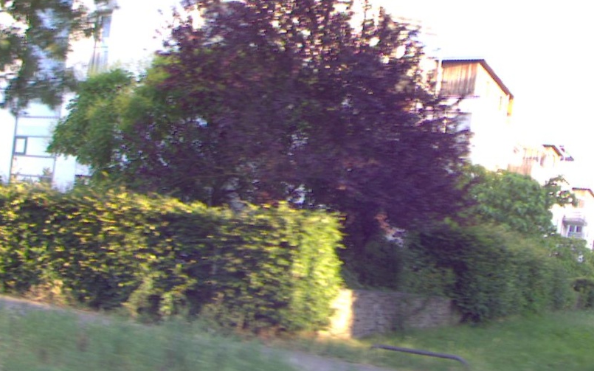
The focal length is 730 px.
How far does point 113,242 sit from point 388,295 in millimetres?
5476

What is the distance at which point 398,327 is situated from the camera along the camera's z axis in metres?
14.7

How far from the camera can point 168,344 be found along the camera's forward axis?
26.4 ft

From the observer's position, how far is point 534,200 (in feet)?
97.5

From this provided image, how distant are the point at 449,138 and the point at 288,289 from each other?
4.55m

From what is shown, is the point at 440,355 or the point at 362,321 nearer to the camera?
the point at 440,355

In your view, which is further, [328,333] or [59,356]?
[328,333]

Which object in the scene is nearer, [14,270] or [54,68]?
[54,68]

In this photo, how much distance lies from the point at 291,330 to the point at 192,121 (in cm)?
849

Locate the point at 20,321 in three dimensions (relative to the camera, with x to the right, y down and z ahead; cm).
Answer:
(-334, 159, 877)

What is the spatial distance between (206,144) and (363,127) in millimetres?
3369

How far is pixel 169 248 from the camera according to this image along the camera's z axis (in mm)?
12389

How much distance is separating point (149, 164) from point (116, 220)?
16.2ft

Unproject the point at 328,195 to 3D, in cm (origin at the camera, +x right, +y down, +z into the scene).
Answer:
(61, 18, 1391)

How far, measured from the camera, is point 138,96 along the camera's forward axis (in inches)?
681

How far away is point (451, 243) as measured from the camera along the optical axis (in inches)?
736

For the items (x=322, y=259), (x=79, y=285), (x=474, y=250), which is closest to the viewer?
(x=322, y=259)

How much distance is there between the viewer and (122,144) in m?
17.2

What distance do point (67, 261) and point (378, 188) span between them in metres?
5.87

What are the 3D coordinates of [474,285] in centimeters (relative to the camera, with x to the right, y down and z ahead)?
(454, 247, 1835)

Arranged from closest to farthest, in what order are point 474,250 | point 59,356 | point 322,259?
point 59,356 < point 322,259 < point 474,250

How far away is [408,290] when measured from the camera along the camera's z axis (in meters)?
17.5

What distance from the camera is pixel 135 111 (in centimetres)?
1654
